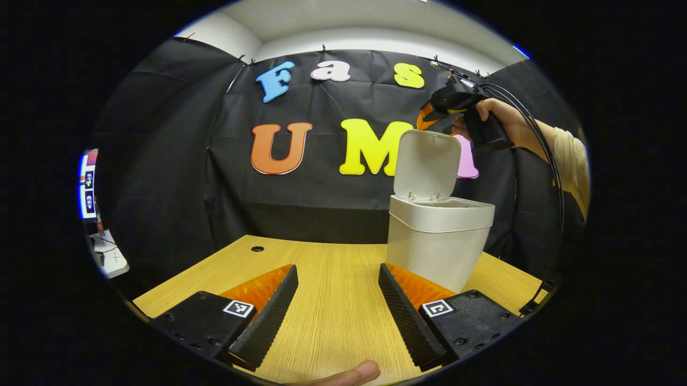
1. What distance separates the point at (x=446, y=249) from the camera? Give it in centimeters.
24.6
2. What is the distance between the point at (x=415, y=95) and the point at (x=332, y=155), measured point to point? Give it in centimeters.
65.6
3. Determine whether the point at (x=392, y=323) or the point at (x=219, y=114) is closer to the camera.
point at (x=392, y=323)
